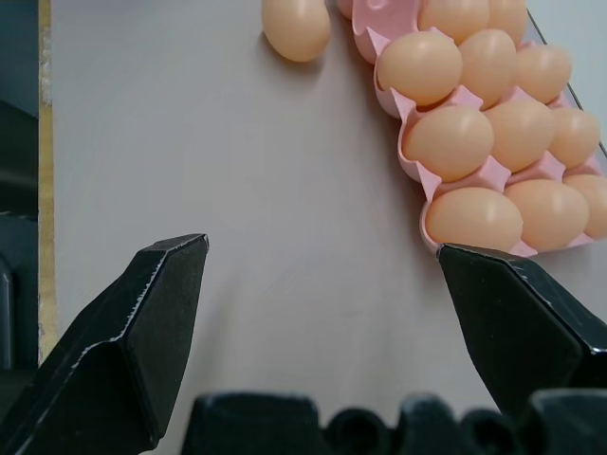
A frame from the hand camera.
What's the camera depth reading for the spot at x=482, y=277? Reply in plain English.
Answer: The z-distance from the camera to the spot at x=482, y=277 is 8 cm.
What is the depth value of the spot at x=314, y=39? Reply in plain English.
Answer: The spot at x=314, y=39 appears at a camera distance of 21 cm.
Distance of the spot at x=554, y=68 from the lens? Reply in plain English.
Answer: In camera coordinates, the spot at x=554, y=68 has a depth of 23 cm.
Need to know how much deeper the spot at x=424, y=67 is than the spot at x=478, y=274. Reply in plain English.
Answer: The depth gap between the spot at x=478, y=274 and the farther spot at x=424, y=67 is 12 cm.
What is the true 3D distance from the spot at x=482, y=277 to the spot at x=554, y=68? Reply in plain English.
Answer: The 3D distance between the spot at x=482, y=277 and the spot at x=554, y=68 comes to 23 cm.
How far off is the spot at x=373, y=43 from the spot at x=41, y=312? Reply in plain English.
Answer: Straight-line distance, the spot at x=41, y=312 to the spot at x=373, y=43: 21 cm.
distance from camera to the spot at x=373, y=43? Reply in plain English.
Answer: Relative to the camera, the spot at x=373, y=43 sits at a depth of 21 cm.
